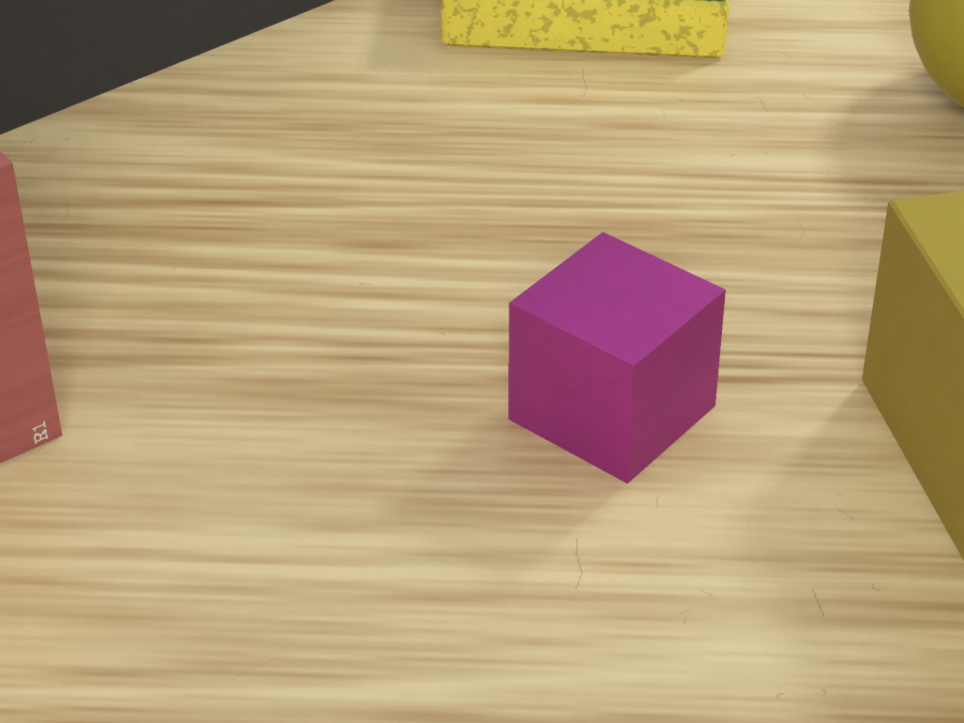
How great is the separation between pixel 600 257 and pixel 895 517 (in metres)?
0.091

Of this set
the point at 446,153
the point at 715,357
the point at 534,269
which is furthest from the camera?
the point at 446,153

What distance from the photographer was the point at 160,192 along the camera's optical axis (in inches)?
22.34

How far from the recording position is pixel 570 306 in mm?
470

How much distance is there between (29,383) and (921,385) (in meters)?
0.204

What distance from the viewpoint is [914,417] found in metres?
0.472

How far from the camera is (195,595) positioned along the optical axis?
45.0cm

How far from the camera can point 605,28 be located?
24.20 inches

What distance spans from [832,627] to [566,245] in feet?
0.485

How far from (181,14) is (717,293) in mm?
217

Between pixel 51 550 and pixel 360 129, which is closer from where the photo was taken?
pixel 51 550

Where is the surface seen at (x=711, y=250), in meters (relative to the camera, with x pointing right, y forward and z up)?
(0.061, 0.545, 0.029)

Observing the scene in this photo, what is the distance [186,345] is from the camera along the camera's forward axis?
0.516 m

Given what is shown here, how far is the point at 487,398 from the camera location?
0.500 metres

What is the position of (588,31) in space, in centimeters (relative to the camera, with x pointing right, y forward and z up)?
(3.2, 61.6, 9.9)

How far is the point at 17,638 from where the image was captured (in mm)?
440

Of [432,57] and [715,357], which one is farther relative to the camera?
[432,57]
